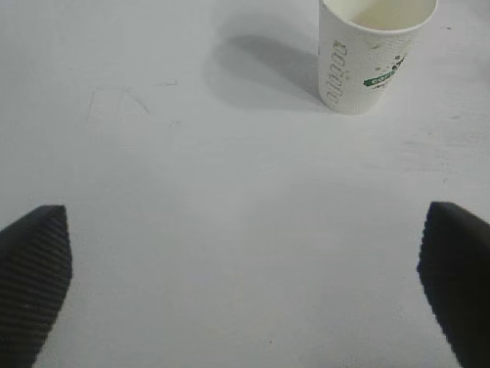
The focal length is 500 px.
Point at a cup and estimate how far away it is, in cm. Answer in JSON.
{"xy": [376, 0], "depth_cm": 41.5}
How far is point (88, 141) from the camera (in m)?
0.421
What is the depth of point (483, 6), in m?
0.536
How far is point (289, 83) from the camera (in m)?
0.466
